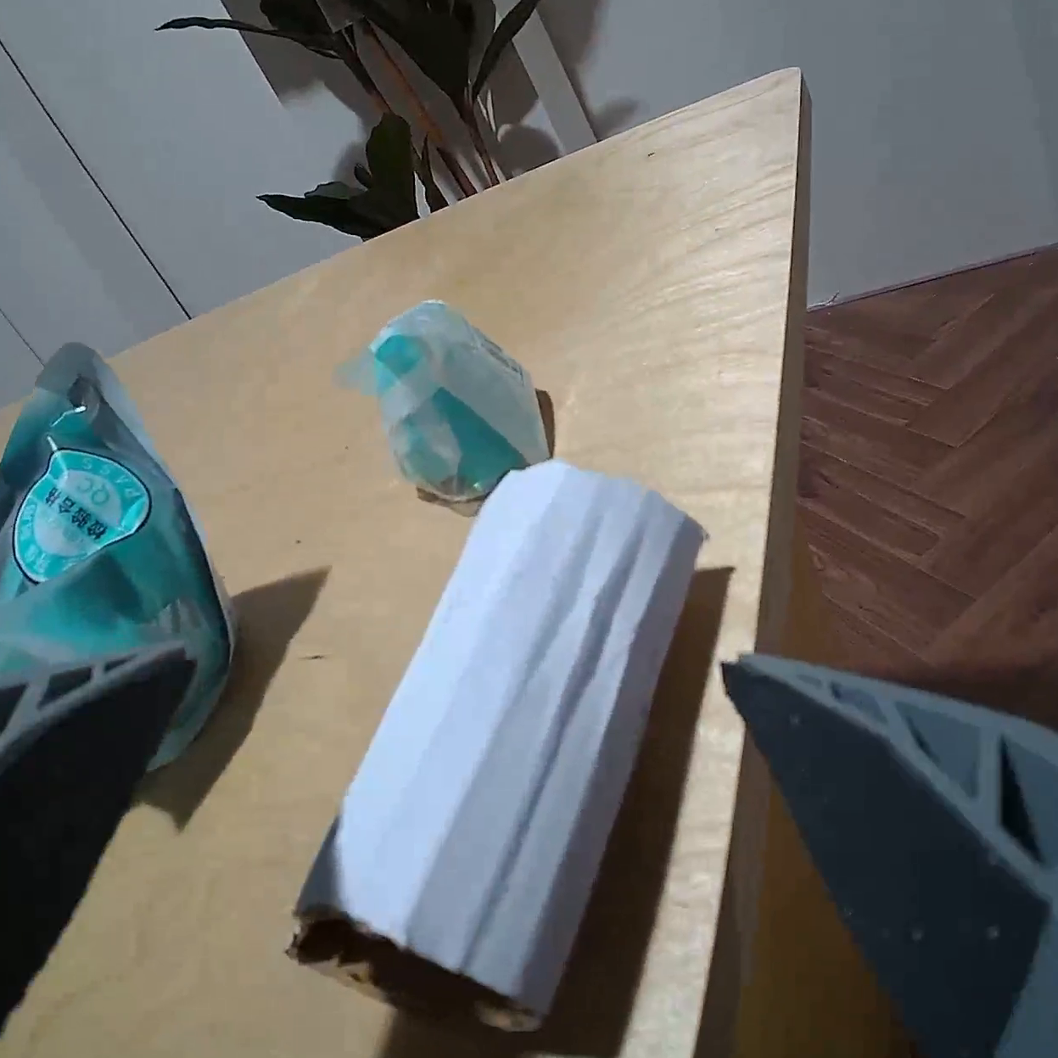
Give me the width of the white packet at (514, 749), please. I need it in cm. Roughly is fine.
4 cm

